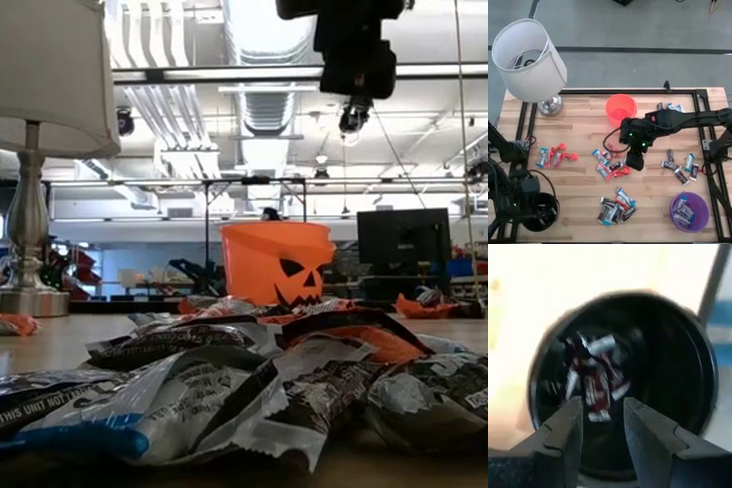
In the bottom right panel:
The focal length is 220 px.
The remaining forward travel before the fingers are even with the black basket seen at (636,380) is 5.3 inches.
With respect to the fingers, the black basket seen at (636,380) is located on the right.
